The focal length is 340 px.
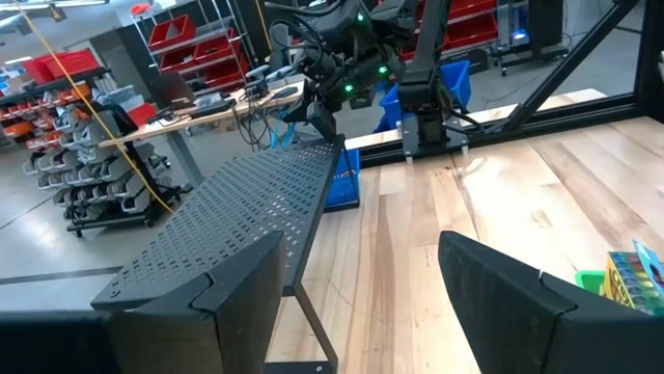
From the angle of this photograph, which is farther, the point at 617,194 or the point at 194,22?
the point at 194,22

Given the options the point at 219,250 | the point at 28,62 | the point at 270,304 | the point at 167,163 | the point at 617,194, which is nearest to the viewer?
the point at 270,304

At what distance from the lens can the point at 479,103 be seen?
2940 mm

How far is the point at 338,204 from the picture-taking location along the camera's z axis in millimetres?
608

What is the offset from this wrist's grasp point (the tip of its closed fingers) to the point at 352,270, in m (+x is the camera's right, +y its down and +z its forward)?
(0.014, 0.092, 0.354)

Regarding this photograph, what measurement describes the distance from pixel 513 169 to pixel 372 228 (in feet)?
0.838

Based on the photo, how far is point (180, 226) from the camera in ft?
1.347

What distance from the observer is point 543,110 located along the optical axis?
2.179 feet

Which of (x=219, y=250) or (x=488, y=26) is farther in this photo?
(x=488, y=26)

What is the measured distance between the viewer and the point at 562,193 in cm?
47.2

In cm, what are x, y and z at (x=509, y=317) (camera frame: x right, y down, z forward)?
(3.7, 2.7, 7.1)

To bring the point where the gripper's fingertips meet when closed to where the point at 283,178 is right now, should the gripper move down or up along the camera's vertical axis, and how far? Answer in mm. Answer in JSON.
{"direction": "up", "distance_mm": 35}

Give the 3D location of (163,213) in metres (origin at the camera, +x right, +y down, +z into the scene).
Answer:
(-1.454, 0.199, 2.839)

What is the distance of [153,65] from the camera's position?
15.306 ft

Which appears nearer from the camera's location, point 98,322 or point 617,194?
point 98,322

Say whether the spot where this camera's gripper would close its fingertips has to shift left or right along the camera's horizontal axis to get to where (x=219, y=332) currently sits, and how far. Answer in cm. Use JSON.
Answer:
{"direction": "left", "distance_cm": 3.1}

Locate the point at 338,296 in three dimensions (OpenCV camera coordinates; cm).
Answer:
(0.5, 13.6, 42.9)

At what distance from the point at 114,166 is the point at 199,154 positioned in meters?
1.337

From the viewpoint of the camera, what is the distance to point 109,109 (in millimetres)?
2213

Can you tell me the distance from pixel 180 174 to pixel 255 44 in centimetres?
206.9

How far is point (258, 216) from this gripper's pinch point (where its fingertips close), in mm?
282

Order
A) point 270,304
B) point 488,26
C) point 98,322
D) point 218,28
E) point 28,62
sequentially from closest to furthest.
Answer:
1. point 98,322
2. point 270,304
3. point 28,62
4. point 488,26
5. point 218,28

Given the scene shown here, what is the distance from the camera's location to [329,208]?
2.009 feet

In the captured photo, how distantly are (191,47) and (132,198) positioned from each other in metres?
2.589

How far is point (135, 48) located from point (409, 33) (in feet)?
17.373

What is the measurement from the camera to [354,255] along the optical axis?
0.490 metres

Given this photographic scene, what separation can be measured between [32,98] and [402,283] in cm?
306.8
